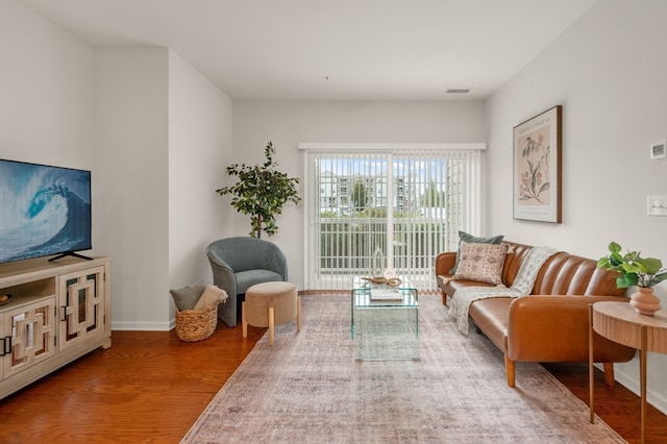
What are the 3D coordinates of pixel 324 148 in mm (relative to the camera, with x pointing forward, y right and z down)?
(5227, -131, -1086)

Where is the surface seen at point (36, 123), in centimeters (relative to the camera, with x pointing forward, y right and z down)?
(294, -247, -82)

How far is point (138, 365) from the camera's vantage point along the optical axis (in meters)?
2.86

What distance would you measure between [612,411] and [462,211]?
11.1 feet

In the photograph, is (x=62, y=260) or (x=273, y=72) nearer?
(x=62, y=260)

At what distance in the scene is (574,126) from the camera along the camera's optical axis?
3121 millimetres

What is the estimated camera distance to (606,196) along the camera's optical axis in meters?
2.72

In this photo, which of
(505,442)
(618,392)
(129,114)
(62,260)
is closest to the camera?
(505,442)

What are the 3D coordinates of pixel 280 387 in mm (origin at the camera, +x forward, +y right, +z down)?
(2465, -367, 1152)

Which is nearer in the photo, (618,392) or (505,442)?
(505,442)

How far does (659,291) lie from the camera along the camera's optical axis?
2.24 m

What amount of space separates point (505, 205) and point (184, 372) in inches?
162

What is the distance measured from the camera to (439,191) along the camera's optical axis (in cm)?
528

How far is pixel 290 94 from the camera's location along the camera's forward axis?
16.4ft

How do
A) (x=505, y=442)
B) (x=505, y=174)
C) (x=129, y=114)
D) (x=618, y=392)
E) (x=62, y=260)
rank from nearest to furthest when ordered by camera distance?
(x=505, y=442), (x=618, y=392), (x=62, y=260), (x=129, y=114), (x=505, y=174)

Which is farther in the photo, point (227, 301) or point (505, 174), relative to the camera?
point (505, 174)

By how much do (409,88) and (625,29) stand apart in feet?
8.22

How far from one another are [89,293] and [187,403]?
137 centimetres

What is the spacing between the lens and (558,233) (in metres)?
3.39

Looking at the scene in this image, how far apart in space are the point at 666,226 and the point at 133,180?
4.34 meters

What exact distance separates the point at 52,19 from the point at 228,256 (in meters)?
2.74

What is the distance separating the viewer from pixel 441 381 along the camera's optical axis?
2525 millimetres

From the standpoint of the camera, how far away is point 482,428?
1.99m
